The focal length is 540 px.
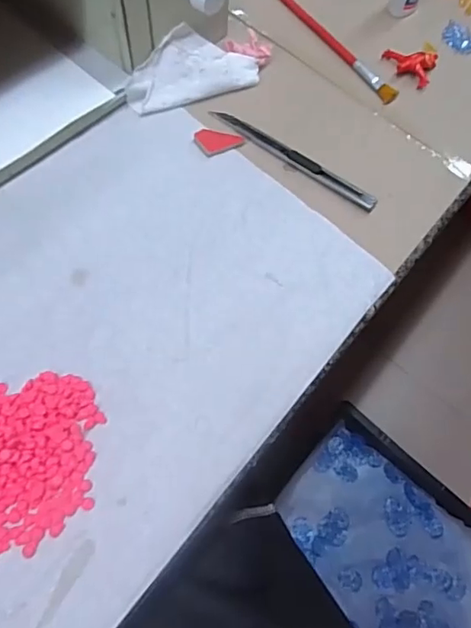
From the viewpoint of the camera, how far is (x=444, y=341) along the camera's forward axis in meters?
1.12

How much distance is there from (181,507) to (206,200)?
0.20 m

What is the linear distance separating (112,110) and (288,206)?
0.16 m

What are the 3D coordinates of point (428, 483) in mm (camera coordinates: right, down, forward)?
(346, 301, 959)

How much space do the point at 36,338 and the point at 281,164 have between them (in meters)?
0.21

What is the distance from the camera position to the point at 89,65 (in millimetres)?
405

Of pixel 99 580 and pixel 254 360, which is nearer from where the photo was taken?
pixel 99 580

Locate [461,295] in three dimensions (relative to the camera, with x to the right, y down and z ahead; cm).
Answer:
(50.0, -4.2, 114.8)

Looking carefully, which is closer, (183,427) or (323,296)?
(183,427)

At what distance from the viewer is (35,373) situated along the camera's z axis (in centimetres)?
33.7

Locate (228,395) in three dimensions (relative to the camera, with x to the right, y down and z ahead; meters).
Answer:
(-0.003, 0.048, 0.331)

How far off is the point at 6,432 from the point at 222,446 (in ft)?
0.38

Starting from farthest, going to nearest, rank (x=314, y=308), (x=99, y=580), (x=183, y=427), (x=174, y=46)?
(x=174, y=46) > (x=314, y=308) > (x=183, y=427) > (x=99, y=580)

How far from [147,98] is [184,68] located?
3.8 centimetres

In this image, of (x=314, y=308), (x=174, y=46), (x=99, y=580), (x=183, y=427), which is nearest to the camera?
(x=99, y=580)

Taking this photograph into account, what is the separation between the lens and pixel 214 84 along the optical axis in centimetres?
42.1

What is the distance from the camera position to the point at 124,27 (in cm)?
37.1

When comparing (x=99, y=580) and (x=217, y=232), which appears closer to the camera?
(x=99, y=580)

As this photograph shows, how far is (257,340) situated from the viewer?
1.139 feet

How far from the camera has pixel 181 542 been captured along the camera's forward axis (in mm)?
303

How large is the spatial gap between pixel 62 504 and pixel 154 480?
48 millimetres

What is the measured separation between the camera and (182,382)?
0.33 metres

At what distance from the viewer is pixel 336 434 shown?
3.299 ft
